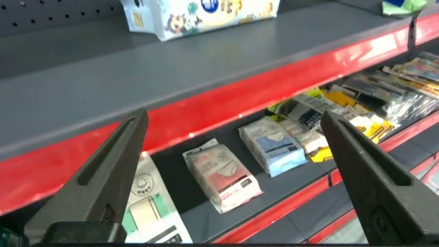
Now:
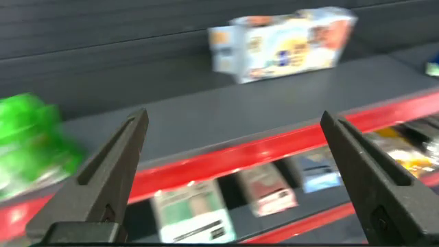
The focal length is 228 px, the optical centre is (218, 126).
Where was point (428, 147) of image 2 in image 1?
[387, 111]
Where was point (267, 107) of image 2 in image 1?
[195, 63]
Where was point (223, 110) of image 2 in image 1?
[134, 74]
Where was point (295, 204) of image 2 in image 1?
[260, 191]
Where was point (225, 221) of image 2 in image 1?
[179, 227]
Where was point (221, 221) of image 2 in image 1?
[174, 227]
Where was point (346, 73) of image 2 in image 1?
[293, 20]
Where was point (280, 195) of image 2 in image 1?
[243, 184]
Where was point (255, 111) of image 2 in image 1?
[177, 69]
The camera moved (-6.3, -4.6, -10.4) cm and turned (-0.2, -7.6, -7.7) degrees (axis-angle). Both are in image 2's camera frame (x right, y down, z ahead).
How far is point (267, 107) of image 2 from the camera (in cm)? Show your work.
In image 1: (195, 63)
Lens distortion: small
Corrected for the turn = (195, 63) rotated by (0.2, 7.6, 7.7) degrees = (234, 62)
Parallax in y = 62 - 107 = -45 px
Pixels from centre = 62 - 126 = -64 px
Depth = (focal length × move down - pixels from centre × move ahead) / parallax = (228 × (-4.6) - (-64) × (-10.4)) / (-45) = (-1048.8 - 665.6) / (-45) = -1714.4 / (-45) = 38.1 cm
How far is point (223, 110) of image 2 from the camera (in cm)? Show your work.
In image 1: (134, 74)
Lens distortion: small
Corrected for the turn = (134, 74) rotated by (0.2, 7.6, 7.7) degrees = (174, 67)
Parallax in x = 174 - 223 = -49 px
Pixels from centre = 174 - 218 = -44 px
Depth = (focal length × move right - pixels from centre × move ahead) / parallax = (228 × (-6.3) - (-44) × (-10.4)) / (-49) = (-1436.4 - 457.6) / (-49) = -1894 / (-49) = 38.7 cm
